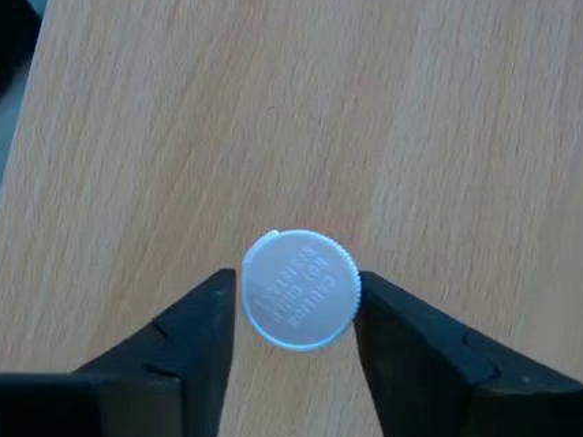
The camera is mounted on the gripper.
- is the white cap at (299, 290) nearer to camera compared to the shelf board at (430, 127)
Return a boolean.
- true
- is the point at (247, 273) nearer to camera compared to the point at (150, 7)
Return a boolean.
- true
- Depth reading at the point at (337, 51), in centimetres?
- around 15.8 cm
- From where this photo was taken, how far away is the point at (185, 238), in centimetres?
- around 16.1 cm
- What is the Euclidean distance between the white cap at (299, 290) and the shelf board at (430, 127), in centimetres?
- around 9.0 cm
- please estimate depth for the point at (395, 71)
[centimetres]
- around 15.8 cm
